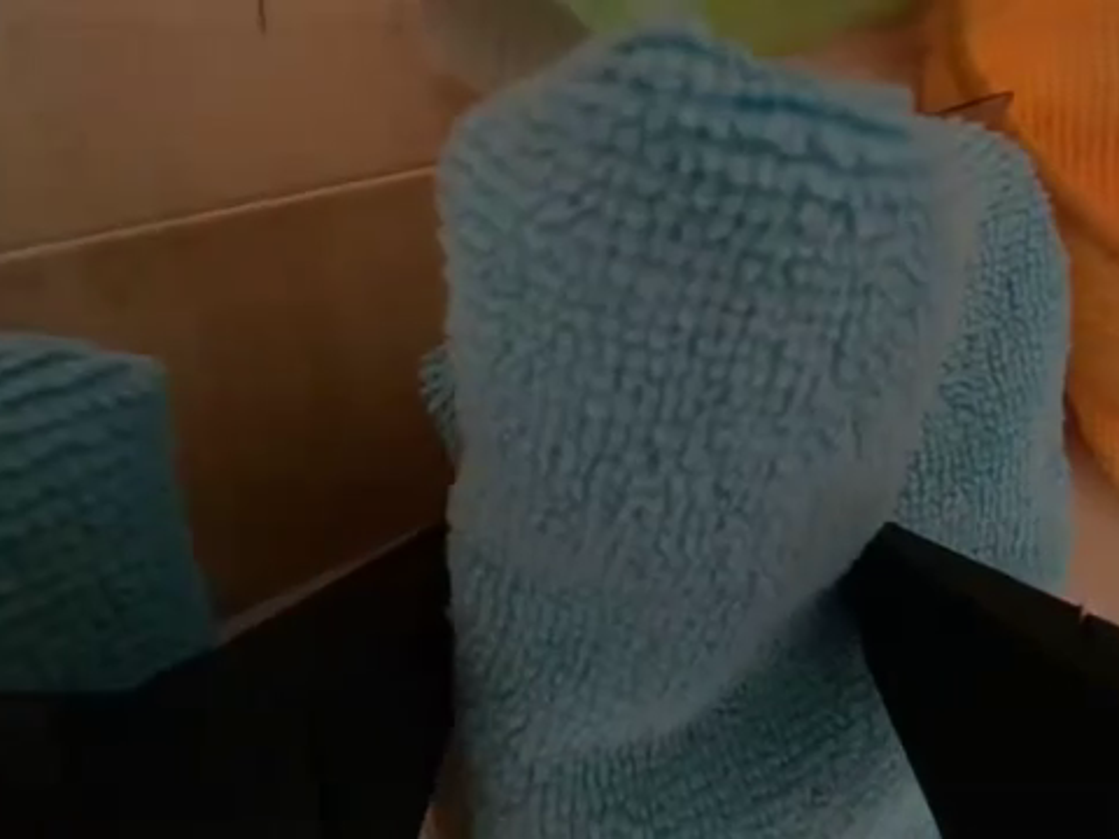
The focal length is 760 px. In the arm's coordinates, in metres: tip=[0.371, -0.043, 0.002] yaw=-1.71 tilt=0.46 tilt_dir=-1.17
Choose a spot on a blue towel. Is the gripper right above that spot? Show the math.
Blue towel: at (674, 350)
Going straight down, the gripper lands at: (679, 557)
Offset right in the image: about -0.017 m
Offset up in the image: about 0.031 m
Image right, in the arm's axes = (cos(yaw), sin(yaw)) = (cos(-1.71), sin(-1.71)) = (-0.139, -0.990)
Image up, in the arm's axes = (-sin(yaw), cos(yaw)) = (0.990, -0.139)
Move = offset right * image right + offset up * image up = -0.017 * (-0.139, -0.990) + 0.031 * (0.990, -0.139) = (0.033, 0.013) m
Target = tip + move = (0.371, -0.043) + (0.033, 0.013) = (0.404, -0.030) m
Distance to move = sqrt(0.033^2 + 0.013^2) = 0.035 m
Lined up (within 0.02 m)? 0.035 >= 0.02, so no
